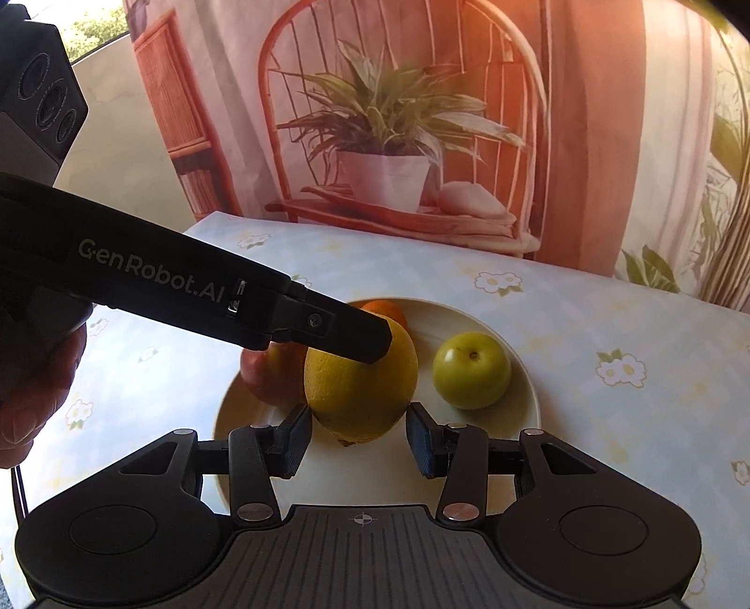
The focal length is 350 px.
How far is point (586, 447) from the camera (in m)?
0.177
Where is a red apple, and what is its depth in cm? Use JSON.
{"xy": [272, 373], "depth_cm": 20.1}
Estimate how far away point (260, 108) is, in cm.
45.9
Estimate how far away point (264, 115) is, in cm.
46.5
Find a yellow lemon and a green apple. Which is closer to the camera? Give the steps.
Yellow lemon: at (357, 400), depth ~ 12.9 cm
Green apple: at (469, 364), depth ~ 19.0 cm
Depths: 12.9 < 19.0
Answer: yellow lemon
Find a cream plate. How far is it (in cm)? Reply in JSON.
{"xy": [378, 472], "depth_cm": 19.3}
